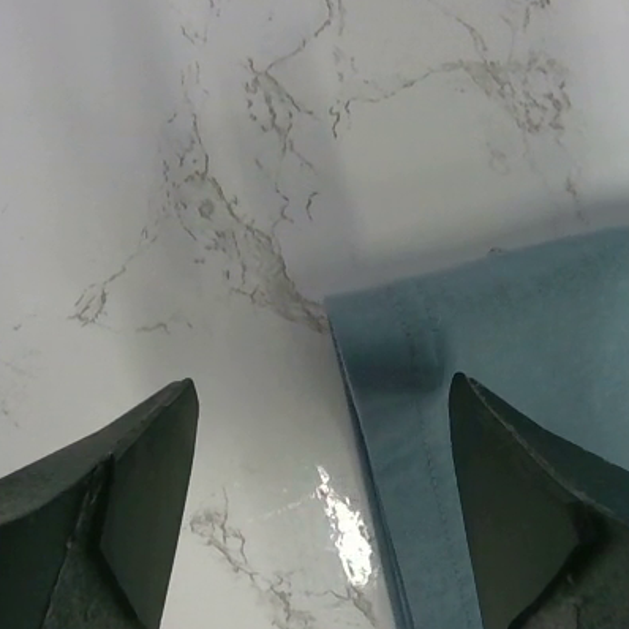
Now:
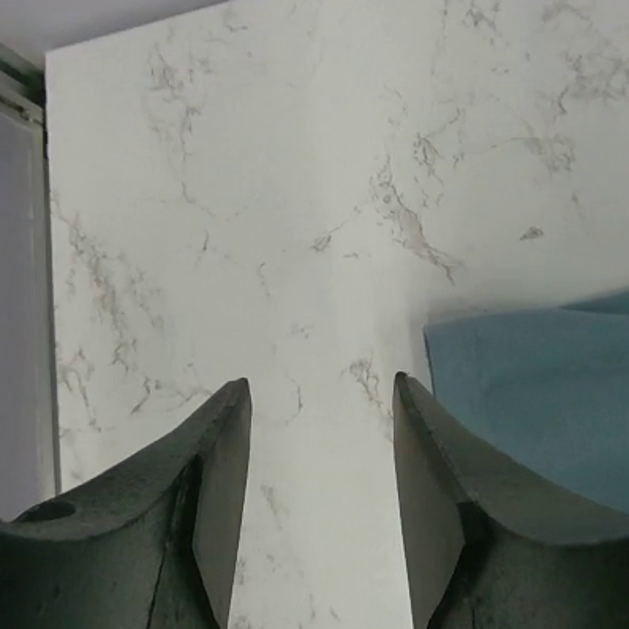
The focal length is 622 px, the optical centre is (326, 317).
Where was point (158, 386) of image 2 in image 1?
out of view
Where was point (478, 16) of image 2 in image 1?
out of view
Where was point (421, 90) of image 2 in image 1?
out of view
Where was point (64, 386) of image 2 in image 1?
out of view
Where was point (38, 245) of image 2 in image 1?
out of view
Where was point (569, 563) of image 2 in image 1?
on the gripper
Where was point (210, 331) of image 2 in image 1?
out of view
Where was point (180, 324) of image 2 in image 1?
out of view
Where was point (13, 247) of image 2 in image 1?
out of view
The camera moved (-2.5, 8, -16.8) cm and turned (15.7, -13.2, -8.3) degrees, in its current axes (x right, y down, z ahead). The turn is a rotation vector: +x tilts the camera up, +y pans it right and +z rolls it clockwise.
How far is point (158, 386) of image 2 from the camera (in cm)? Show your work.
In image 1: out of view, so can't triangulate
Estimated depth ≈ 36.5 cm
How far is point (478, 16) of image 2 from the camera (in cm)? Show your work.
In image 1: out of view, so can't triangulate
Estimated depth ≈ 33.3 cm
